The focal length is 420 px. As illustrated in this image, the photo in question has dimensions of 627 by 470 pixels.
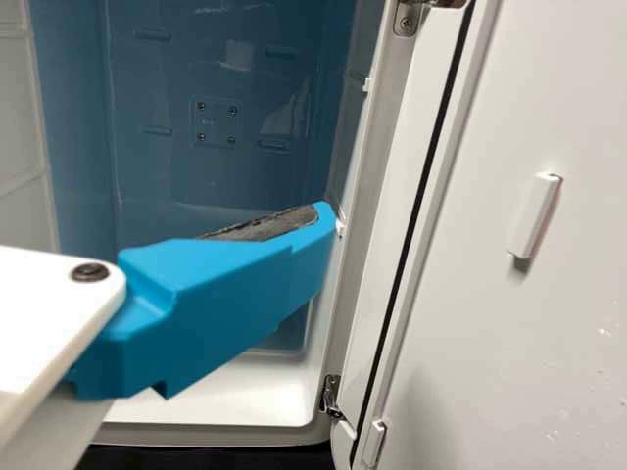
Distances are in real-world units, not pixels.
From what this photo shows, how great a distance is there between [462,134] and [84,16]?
343 mm

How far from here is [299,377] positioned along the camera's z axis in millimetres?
365

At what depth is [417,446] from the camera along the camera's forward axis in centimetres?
23.5

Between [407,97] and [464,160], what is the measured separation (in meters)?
0.048

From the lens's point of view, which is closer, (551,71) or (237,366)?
(551,71)

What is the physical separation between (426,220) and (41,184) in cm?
34.8

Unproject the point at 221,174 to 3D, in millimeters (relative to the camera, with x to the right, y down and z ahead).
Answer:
(-91, -63, 442)

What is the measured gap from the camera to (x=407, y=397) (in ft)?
0.788

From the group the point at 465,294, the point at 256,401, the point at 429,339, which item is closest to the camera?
the point at 465,294

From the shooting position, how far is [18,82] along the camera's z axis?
350 millimetres

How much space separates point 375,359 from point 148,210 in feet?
0.987

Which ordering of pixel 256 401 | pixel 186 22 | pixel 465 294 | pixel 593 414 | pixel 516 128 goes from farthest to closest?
1. pixel 186 22
2. pixel 256 401
3. pixel 465 294
4. pixel 516 128
5. pixel 593 414

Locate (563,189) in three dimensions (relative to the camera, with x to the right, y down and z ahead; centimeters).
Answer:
(8.6, -1.6, 14.6)

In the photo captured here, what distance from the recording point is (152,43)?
0.385m

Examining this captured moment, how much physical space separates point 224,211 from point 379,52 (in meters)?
0.282

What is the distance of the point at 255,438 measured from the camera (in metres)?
0.324

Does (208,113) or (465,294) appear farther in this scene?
(208,113)

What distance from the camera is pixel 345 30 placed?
0.311 metres

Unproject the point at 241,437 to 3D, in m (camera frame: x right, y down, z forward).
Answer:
(-0.051, 0.152, 0.323)

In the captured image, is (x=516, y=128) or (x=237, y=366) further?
(x=237, y=366)

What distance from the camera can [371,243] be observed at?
0.251 m

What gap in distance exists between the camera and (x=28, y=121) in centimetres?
36.3

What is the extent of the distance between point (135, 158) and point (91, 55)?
0.315 feet
